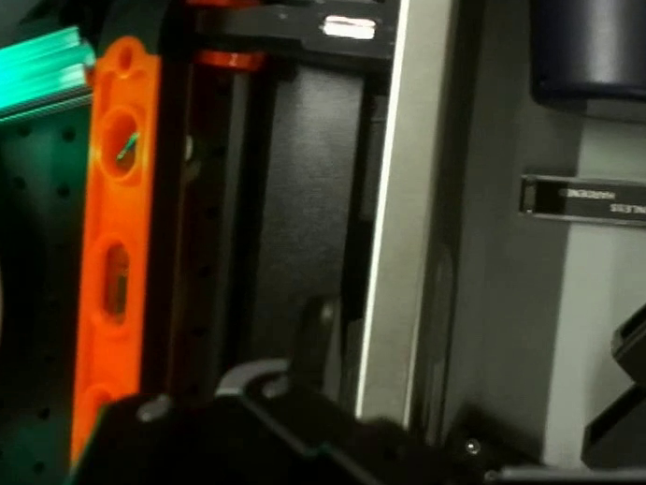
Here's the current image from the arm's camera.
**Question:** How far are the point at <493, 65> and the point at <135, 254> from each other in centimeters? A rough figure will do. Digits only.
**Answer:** 15

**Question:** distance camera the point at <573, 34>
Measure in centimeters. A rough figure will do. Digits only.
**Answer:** 20

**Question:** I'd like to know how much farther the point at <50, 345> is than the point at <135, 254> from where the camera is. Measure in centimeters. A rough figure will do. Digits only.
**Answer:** 5

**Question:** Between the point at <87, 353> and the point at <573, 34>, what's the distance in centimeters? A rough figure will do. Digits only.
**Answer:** 22

